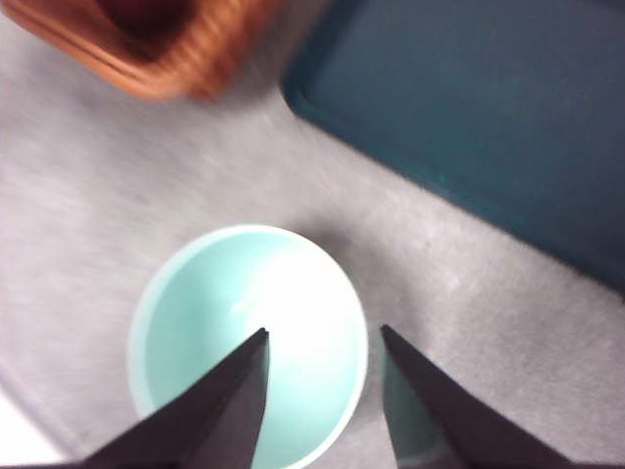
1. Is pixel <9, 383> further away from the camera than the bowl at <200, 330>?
Yep
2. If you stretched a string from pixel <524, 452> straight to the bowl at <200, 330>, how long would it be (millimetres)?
214 millimetres
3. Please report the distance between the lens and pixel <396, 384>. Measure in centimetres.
9.9 centimetres
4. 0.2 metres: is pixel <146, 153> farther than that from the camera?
Yep
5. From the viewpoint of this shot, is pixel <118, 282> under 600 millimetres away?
Yep
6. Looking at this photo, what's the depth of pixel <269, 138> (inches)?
12.0 inches
